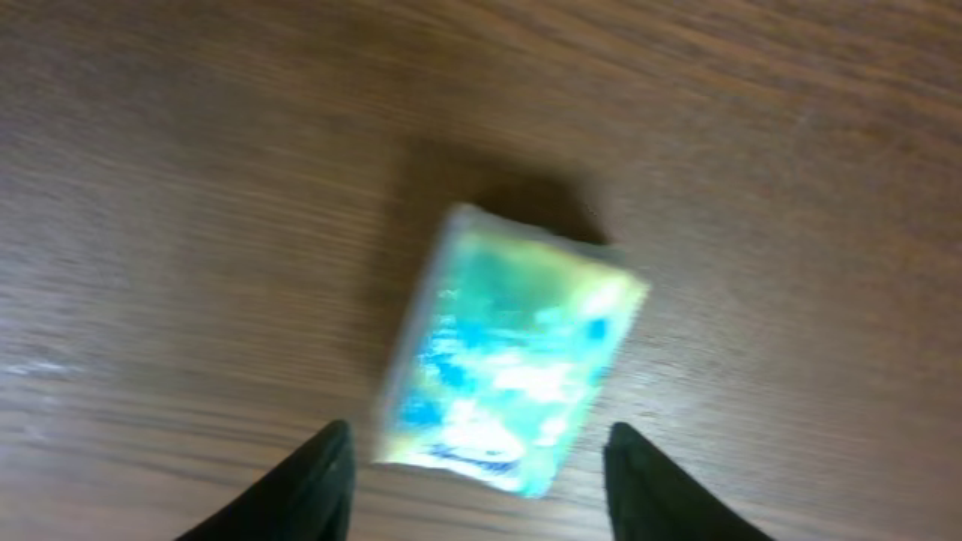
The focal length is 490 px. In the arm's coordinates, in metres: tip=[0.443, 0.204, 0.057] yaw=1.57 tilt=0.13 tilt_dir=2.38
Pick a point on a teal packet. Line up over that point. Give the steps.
Teal packet: pixel (529, 299)
Going straight down, the gripper lands at: (467, 376)
Error right in the image ≈ 0.015 m
Error up in the image ≈ 0.020 m
Image right, in the arm's axes = (cos(yaw), sin(yaw)) = (cos(1.57), sin(1.57)) = (0.001, 1.000)
Image up, in the arm's axes = (-sin(yaw), cos(yaw)) = (-1.000, 0.001)
Move = error right × image right + error up × image up = 0.015 × (0.001, 1.000) + 0.020 × (-1.000, 0.001) = (-0.020, 0.015) m
Goal = tip + move = (0.443, 0.204) + (-0.020, 0.015) = (0.423, 0.219) m
Length of the move = √((-0.020)² + 0.015²) = 0.025 m
Already lined up (within 0.02 m)? 0.025 ≥ 0.02, so no
